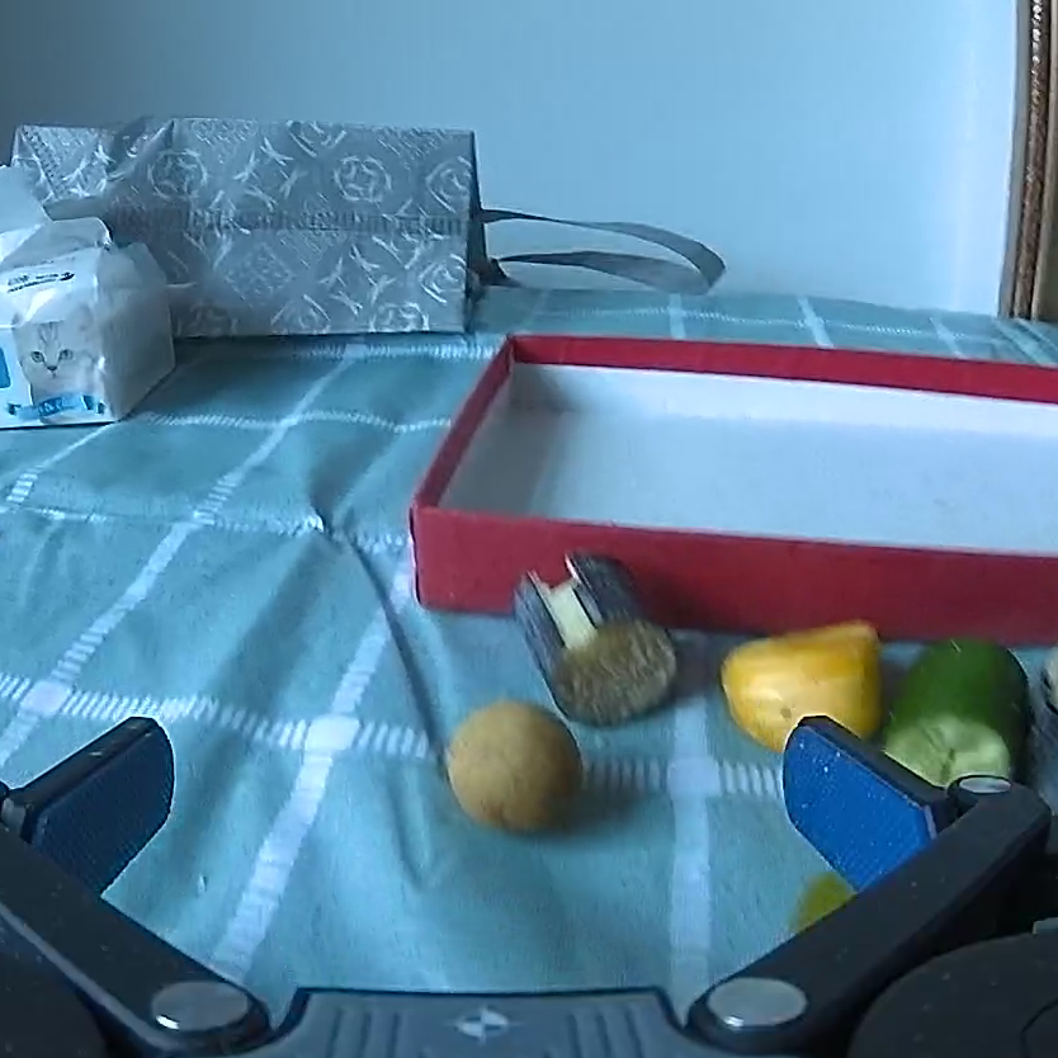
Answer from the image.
right or left: where does the box at (860, 584) have to go to get to the round brown fruit at (510, 763)? Left.
Does the box at (860, 584) have to move farther from or closer to the camera to get to the tissue pack? Farther.
In this wrist-camera shot, is the box at (860, 584) to the right or the left of the tissue pack? Right.
i need to know: does the grey bag at (286, 227) go farther from the camera or closer to the camera when it's moved to the box at (860, 584)? Closer.
Which way, left or right, should the round brown fruit at (510, 763) be dragged across the image to reach the grey bag at (286, 227)? Left.
